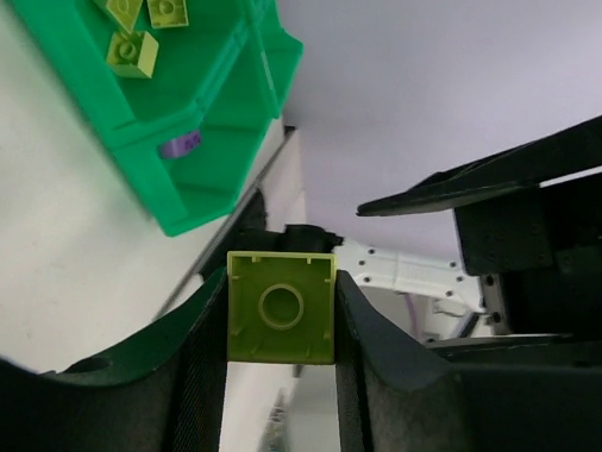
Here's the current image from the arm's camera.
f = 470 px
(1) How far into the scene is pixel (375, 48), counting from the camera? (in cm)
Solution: Approx. 71.7 cm
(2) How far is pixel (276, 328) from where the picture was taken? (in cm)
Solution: Approx. 14.1 cm
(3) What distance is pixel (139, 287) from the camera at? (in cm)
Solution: Approx. 45.7 cm
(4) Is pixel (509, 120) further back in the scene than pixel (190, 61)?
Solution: Yes
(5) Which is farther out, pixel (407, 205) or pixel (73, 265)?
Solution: Pixel (73, 265)
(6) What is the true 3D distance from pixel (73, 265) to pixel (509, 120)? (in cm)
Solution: Approx. 65.8 cm
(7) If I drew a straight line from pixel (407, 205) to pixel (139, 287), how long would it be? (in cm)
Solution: Approx. 32.9 cm
